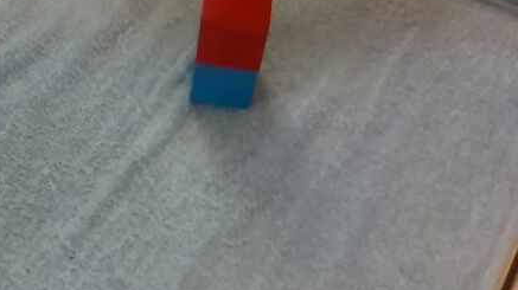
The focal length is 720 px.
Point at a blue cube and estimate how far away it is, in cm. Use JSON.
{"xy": [223, 84], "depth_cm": 44.7}
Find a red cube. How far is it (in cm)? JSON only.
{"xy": [237, 18], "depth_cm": 40.7}
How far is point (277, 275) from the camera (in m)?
0.40
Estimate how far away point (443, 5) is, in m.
0.51
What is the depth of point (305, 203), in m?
0.42
